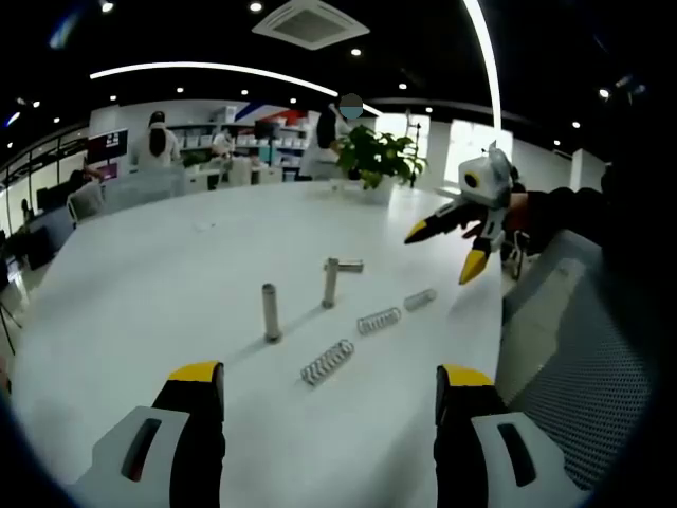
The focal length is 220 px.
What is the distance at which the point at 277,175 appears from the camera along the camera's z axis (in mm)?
3226

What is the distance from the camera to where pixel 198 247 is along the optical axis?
36.8 cm

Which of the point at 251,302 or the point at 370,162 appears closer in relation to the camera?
the point at 251,302

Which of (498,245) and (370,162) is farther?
(370,162)

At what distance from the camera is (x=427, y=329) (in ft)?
0.752

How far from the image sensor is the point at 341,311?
249mm

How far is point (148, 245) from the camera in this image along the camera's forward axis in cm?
35.4

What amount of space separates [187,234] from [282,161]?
4.689m

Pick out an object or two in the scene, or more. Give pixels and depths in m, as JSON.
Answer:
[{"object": "potted plant", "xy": [376, 159], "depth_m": 0.800}]

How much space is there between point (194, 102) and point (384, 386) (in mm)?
5093

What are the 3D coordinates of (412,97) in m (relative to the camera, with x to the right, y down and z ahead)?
(1.582, -3.468, 3.610)

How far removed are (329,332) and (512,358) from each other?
223 millimetres

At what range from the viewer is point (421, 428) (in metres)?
0.123

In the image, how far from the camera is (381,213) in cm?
74.7

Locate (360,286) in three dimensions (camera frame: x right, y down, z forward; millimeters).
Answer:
(31, 33, 304)

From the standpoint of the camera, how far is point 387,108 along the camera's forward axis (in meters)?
4.509

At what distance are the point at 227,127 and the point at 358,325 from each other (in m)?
4.784

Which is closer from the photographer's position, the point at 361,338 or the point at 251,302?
the point at 361,338
